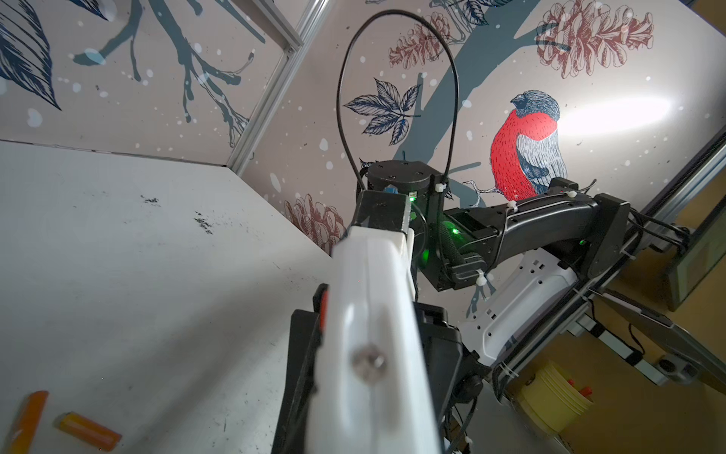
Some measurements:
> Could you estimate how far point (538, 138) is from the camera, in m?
0.64 m
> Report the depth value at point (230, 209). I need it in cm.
62 cm
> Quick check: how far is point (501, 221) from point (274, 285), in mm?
403 mm
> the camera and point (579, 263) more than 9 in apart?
yes
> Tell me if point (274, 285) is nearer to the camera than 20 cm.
no
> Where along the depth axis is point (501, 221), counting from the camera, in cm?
30 cm
